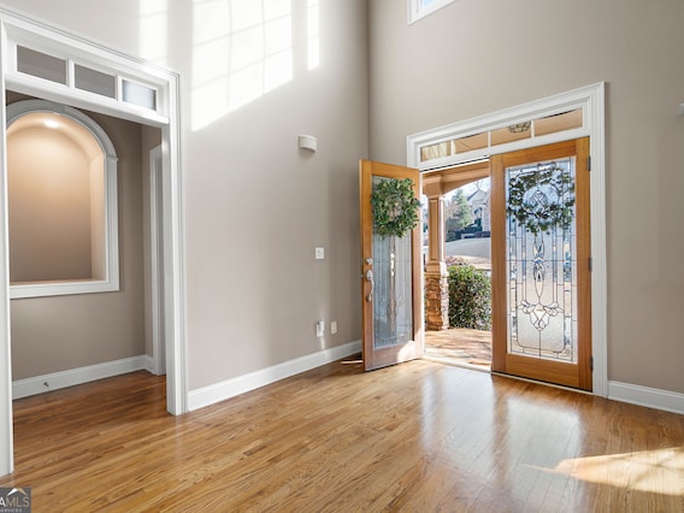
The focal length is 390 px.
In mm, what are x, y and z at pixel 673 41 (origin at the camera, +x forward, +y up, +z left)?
(2849, 1582, -2441)

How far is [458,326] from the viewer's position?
6.68 metres

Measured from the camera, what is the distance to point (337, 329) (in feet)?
14.6

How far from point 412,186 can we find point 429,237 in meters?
2.57

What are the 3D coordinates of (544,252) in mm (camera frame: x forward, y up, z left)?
(3512, 39, -1844)

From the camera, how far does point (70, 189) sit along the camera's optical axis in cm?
428

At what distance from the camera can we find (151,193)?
164 inches

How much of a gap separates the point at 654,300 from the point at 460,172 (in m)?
3.85

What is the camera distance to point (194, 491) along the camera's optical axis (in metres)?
2.02

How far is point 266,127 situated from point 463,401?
3.00m

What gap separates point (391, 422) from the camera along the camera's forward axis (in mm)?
2799

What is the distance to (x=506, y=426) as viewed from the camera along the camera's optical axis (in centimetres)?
269

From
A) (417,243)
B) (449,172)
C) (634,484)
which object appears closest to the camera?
(634,484)

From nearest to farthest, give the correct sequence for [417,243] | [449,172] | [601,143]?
[601,143], [417,243], [449,172]

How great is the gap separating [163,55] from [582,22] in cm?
343

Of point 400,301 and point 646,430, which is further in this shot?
point 400,301

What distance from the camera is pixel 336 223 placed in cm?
442

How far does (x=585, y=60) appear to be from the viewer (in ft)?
10.6

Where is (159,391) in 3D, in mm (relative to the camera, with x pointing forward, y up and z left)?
(3540, -1249, 1682)

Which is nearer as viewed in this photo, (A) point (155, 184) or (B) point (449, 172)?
(A) point (155, 184)

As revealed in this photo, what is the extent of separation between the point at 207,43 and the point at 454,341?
462 centimetres

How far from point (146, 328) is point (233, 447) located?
2.42 meters

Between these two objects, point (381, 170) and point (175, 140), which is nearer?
point (175, 140)
